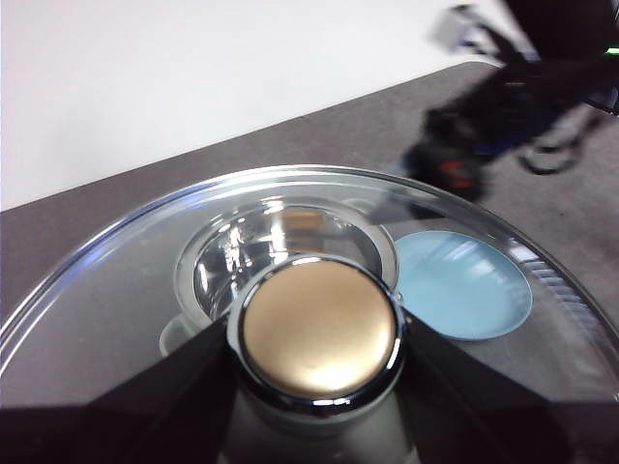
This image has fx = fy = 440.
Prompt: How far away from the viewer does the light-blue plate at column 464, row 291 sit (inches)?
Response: 21.5 inches

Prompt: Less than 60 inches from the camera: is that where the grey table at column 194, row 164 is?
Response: yes

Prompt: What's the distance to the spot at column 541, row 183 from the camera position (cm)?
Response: 76.0 centimeters

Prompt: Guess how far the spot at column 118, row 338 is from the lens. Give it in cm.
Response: 16.2 centimeters

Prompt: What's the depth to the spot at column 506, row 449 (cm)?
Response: 6.7 centimeters

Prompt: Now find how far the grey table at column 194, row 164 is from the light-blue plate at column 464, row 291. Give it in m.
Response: 0.545 meters

